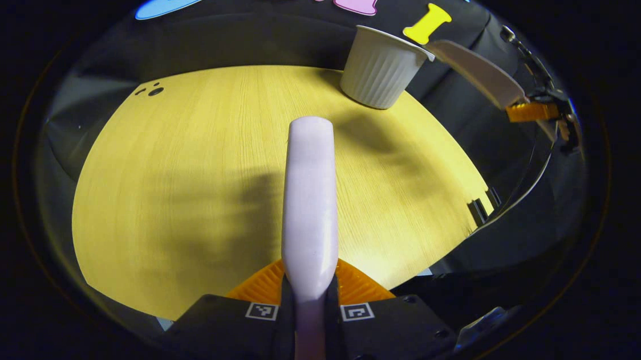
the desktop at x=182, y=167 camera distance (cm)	21.4
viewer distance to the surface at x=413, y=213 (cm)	27.5
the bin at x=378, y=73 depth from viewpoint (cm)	35.3
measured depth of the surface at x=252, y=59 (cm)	43.4
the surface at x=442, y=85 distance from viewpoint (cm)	62.6
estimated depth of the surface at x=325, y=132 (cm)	14.0
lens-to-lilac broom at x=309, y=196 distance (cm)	11.5
